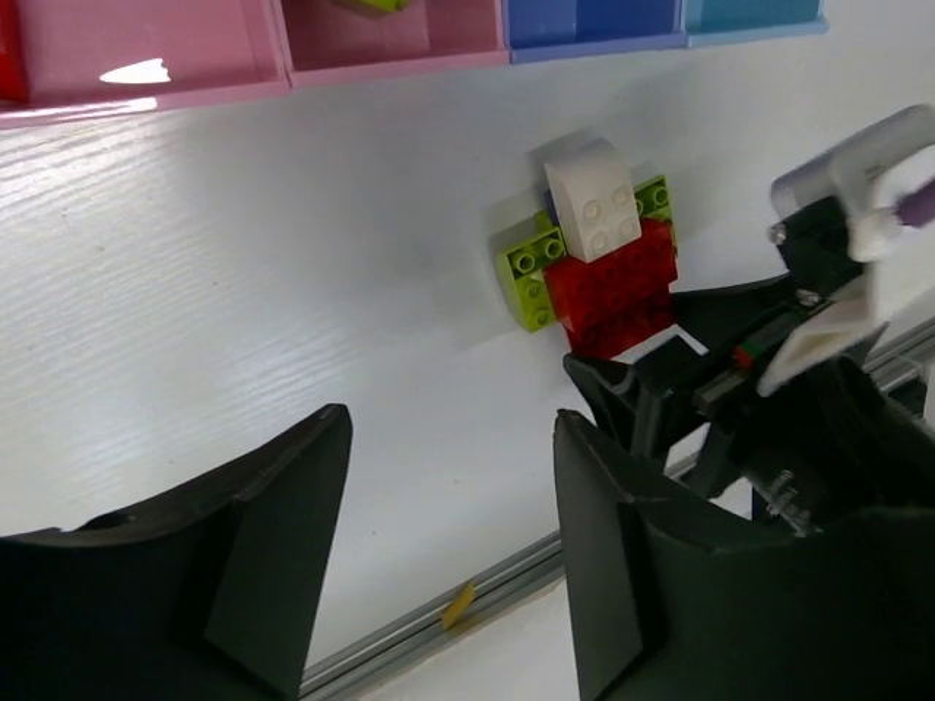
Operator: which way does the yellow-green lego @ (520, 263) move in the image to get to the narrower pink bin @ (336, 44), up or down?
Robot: up
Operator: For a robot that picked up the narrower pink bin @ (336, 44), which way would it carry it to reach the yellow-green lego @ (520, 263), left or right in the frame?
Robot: right
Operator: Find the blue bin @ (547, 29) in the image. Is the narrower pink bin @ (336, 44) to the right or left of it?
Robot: left
